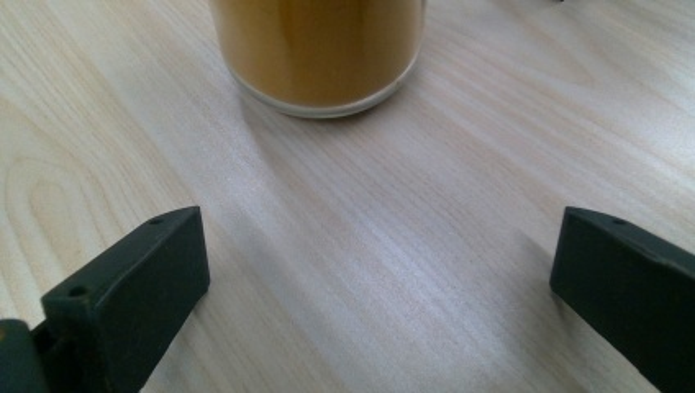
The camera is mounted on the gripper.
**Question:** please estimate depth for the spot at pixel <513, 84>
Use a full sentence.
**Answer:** The distance from the camera to the spot at pixel <513, 84> is 176 mm.

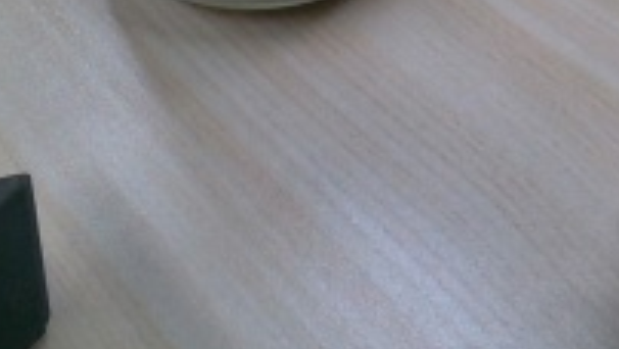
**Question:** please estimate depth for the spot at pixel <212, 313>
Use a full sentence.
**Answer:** The distance from the camera to the spot at pixel <212, 313> is 131 mm.

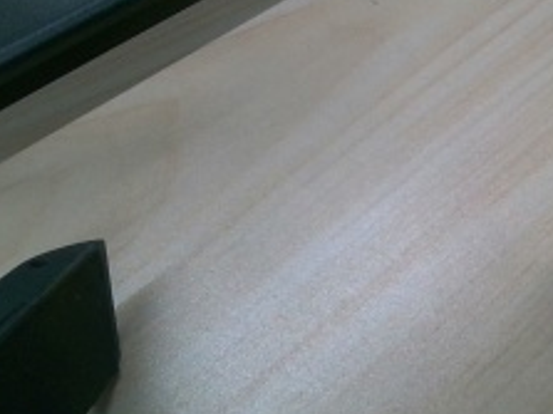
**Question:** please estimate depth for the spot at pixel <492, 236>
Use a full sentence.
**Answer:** The distance from the camera to the spot at pixel <492, 236> is 121 mm.

